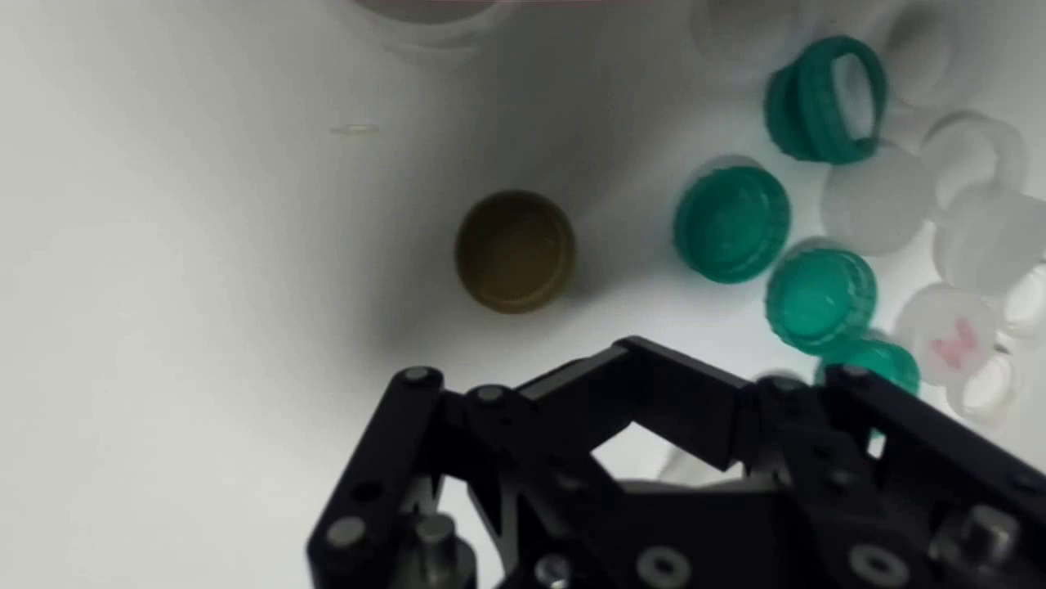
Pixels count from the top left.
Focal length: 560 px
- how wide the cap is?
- 41 mm.
